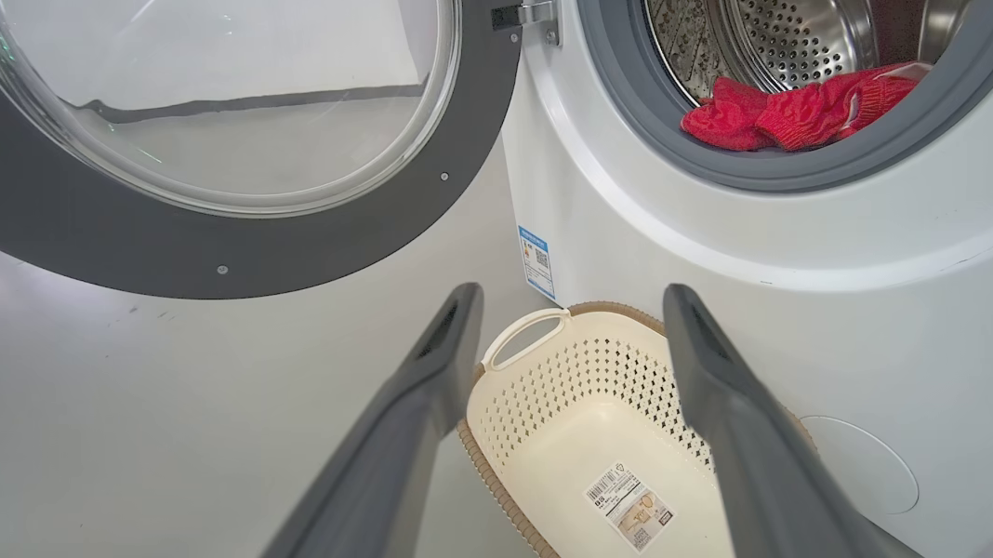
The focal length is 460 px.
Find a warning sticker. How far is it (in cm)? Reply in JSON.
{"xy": [630, 505], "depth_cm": 44.6}
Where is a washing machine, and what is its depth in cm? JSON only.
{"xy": [246, 86], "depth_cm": 35.0}
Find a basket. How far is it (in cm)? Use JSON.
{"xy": [589, 454], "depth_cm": 49.6}
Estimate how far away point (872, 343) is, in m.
0.327
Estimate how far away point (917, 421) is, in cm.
32.5
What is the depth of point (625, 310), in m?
0.499
